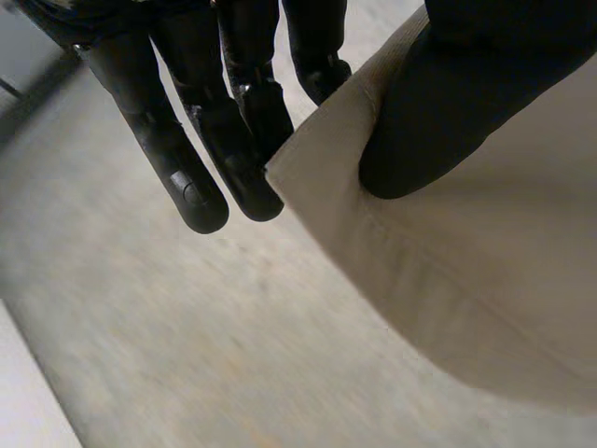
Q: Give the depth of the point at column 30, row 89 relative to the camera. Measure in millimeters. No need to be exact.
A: About 1002 millimetres
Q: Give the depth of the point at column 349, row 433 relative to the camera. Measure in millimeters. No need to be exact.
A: About 491 millimetres
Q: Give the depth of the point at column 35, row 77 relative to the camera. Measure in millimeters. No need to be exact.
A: About 1008 millimetres
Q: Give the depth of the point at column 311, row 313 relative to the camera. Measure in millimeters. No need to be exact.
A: About 573 millimetres
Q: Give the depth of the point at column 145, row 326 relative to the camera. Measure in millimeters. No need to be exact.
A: About 656 millimetres
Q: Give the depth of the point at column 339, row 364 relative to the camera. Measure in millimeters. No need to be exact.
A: About 530 millimetres
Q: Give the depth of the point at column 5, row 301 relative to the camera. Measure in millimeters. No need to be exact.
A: About 788 millimetres
